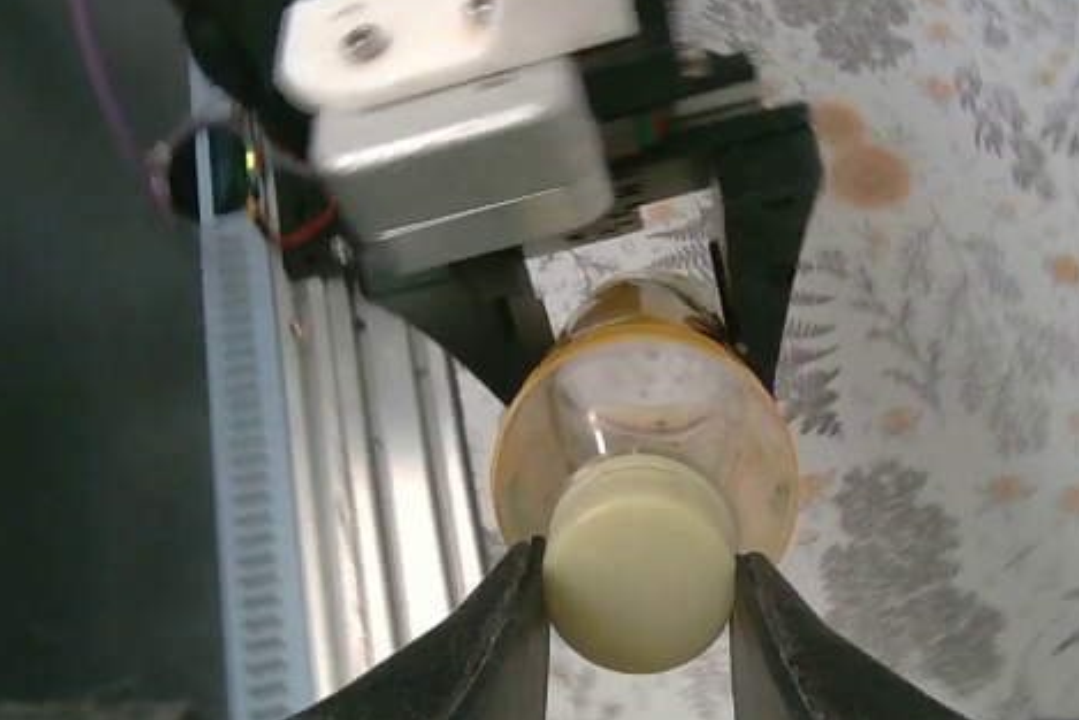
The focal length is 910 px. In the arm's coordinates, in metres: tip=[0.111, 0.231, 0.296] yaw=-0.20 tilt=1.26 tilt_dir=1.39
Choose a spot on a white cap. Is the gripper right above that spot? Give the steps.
White cap: pixel (643, 534)
Where the gripper would land: (645, 565)
Gap right in the image ≈ 0.001 m
Gap up in the image ≈ 0.001 m
Image right, in the arm's axes = (cos(yaw), sin(yaw)) = (cos(-0.20), sin(-0.20)) = (0.980, -0.199)
Image up, in the arm's axes = (-sin(yaw), cos(yaw)) = (0.199, 0.980)
Move = gap right × image right + gap up × image up = 0.001 × (0.980, -0.199) + 0.001 × (0.199, 0.980) = (0.001, 0.001) m
Goal = tip + move = (0.111, 0.231) + (0.001, 0.001) = (0.112, 0.232) m
Distance to move = √(0.001² + 0.001²) = 0.001 m
Lined up (within 0.02 m)? 0.001 < 0.02, so yes
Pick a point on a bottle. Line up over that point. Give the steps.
Bottle: pixel (643, 454)
Where the gripper would land: (645, 565)
Gap right in the image ≈ 0.000 m
Gap up in the image ≈ 0.019 m
Image right, in the arm's axes = (cos(yaw), sin(yaw)) = (cos(-0.20), sin(-0.20)) = (0.980, -0.199)
Image up, in the arm's axes = (-sin(yaw), cos(yaw)) = (0.199, 0.980)
Move = gap right × image right + gap up × image up = 0.000 × (0.980, -0.199) + 0.019 × (0.199, 0.980) = (0.004, 0.019) m
Goal = tip + move = (0.111, 0.231) + (0.004, 0.019) = (0.115, 0.250) m
Distance to move = √(0.004² + 0.019²) = 0.019 m
Lined up already (within 0.02 m)? 0.019 < 0.02, so yes
